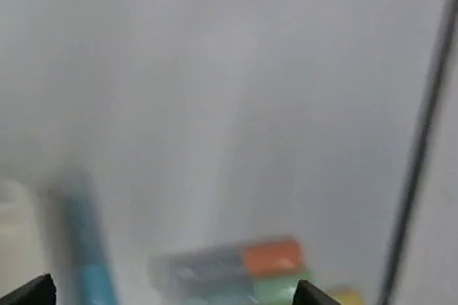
**Across the image, toward the group @ x=236, y=278, which way does the blue highlighter @ x=89, y=276 need to go? Left or right?
A) right B) left**
A

**Say the robot moves its gripper 20 centimetres forward in the direction it's pointing. Would the fingertips end up past where they'd be level with the blue highlighter @ x=89, y=276?
A) No B) Yes**
B

